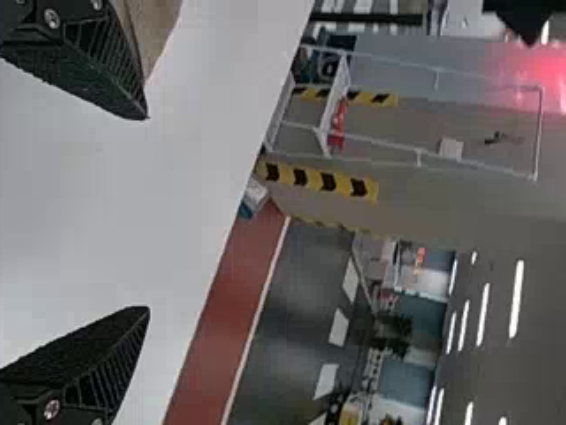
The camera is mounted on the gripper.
Pixel (377,16) is how far from pixel (310,211)? Use cm.
It comes to 140 cm.
Which one is deeper in the image, pixel (558,126) or pixel (310,211)?
My answer is pixel (310,211).
Pixel (460,344) — depth? Use cm.
I'd estimate 969 cm.
How far would I have to move to get from pixel (558,126) to pixel (250,121) in a straight line? Use cm.
Estimated: 225 cm.
